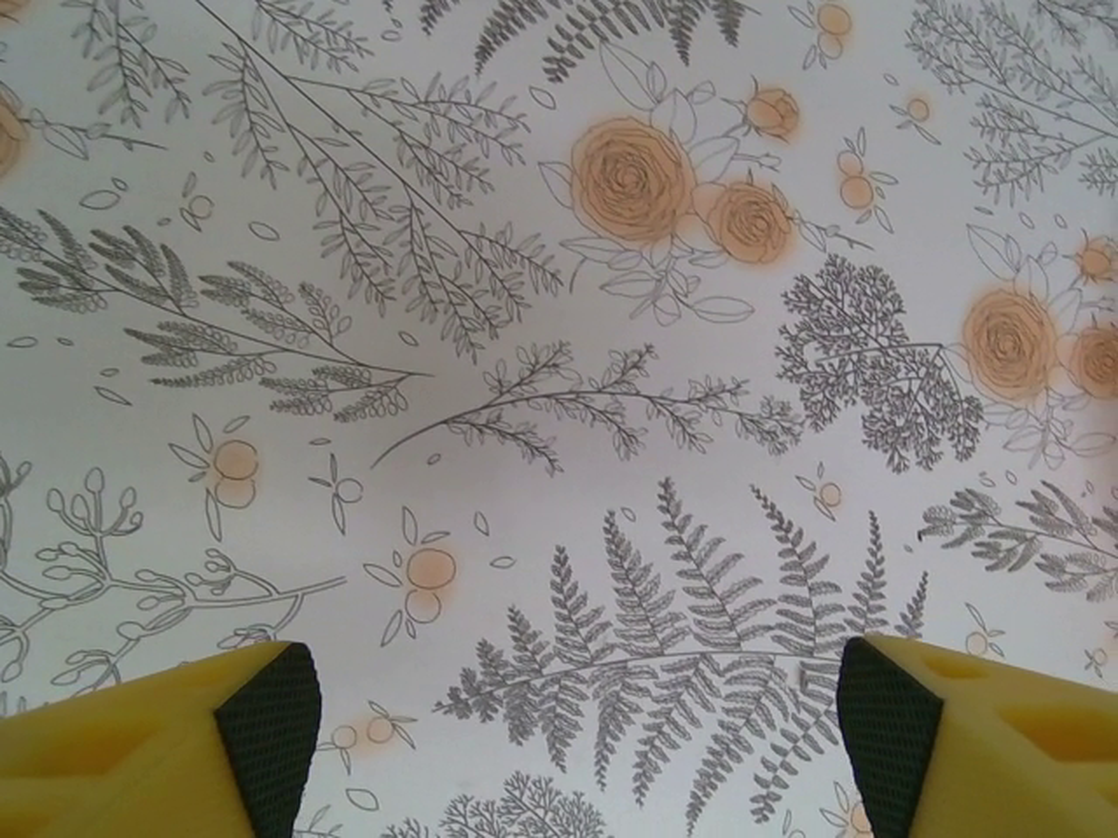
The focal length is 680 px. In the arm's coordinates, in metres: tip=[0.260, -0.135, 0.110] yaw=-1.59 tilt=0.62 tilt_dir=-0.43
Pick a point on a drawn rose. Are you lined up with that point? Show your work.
Drawn rose: at (631, 178)
Where the gripper would land if lowered vertically: (479, 584)
Gap right in the picture ≈ 0.047 m
Gap up in the picture ≈ 0.121 m
Picture right, in the arm's axes = (cos(yaw), sin(yaw)) = (cos(-1.59), sin(-1.59)) = (-0.019, -1.000)
Picture up, in the arm's axes = (-sin(yaw), cos(yaw)) = (1.000, -0.019)
Move = gap right * picture right + gap up * picture up = 0.047 * (-0.019, -1.000) + 0.121 * (1.000, -0.019) = (0.120, -0.049) m
Goal = tip + move = (0.260, -0.135) + (0.120, -0.049) = (0.380, -0.184) m
Distance to move = sqrt(0.120^2 + (-0.049)^2) = 0.130 m
Lined up (within 0.02 m)? 0.130 >= 0.02, so no
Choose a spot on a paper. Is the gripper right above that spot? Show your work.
Paper: at (572, 362)
Where the gripper would land if lowered vertically: (479, 584)
Gap right in the picture ≈ 0.027 m
Gap up in the picture ≈ 0.063 m
Picture right, in the arm's axes = (cos(yaw), sin(yaw)) = (cos(-1.59), sin(-1.59)) = (-0.019, -1.000)
Picture up, in the arm's axes = (-sin(yaw), cos(yaw)) = (1.000, -0.019)
Move = gap right * picture right + gap up * picture up = 0.027 * (-0.019, -1.000) + 0.063 * (1.000, -0.019) = (0.062, -0.028) m
Goal = tip + move = (0.260, -0.135) + (0.062, -0.028) = (0.322, -0.163) m
Distance to move = sqrt(0.062^2 + (-0.028)^2) = 0.068 m
Lined up (within 0.02 m)? 0.068 >= 0.02, so no
